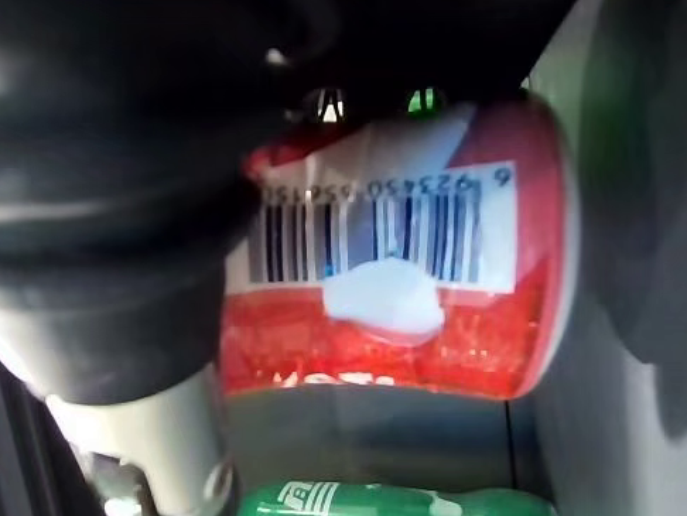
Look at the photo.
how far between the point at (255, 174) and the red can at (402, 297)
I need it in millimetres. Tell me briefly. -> Estimated: 38 millimetres.
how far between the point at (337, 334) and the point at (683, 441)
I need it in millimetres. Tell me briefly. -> Estimated: 61 millimetres.
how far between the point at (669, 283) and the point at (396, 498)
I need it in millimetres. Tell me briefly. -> Estimated: 192 millimetres.
